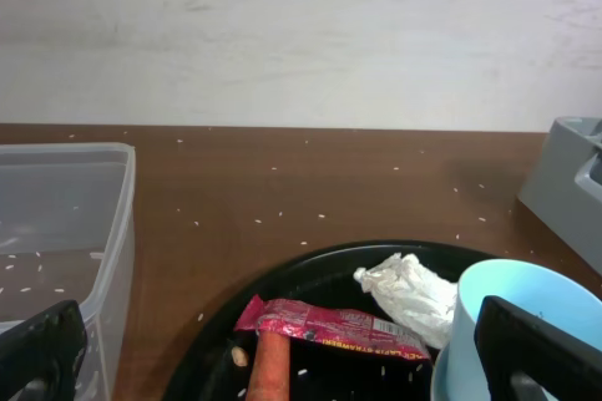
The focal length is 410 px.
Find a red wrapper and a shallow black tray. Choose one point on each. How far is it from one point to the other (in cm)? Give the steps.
Red wrapper: at (342, 328), depth ~ 26.4 cm
Shallow black tray: at (312, 280), depth ~ 33.6 cm
Offset across the image ~ 1.9 cm
Depth offset = 33.6 - 26.4 = 7.2 cm
Straight-line distance = sqrt(offset across the image**2 + depth offset**2) = sqrt(1.9**2 + 7.2**2) = 7.4 cm
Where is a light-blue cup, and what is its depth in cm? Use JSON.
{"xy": [516, 280], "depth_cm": 23.6}
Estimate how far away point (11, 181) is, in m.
0.32
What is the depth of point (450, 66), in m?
0.61
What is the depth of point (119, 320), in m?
0.26
